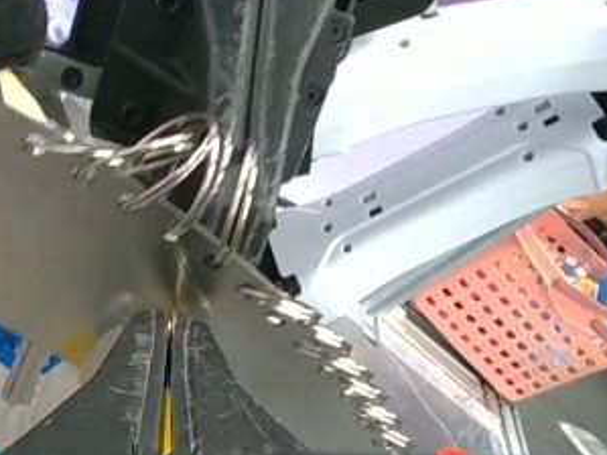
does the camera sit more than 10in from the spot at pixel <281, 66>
no
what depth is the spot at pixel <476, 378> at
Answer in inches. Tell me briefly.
About 40.9in.
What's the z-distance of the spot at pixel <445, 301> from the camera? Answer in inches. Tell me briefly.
Maybe 38.9in.
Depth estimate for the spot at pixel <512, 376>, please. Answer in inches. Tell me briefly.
Somewhere near 40.8in.
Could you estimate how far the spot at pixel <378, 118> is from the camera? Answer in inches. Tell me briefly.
Roughly 14.3in from the viewpoint.
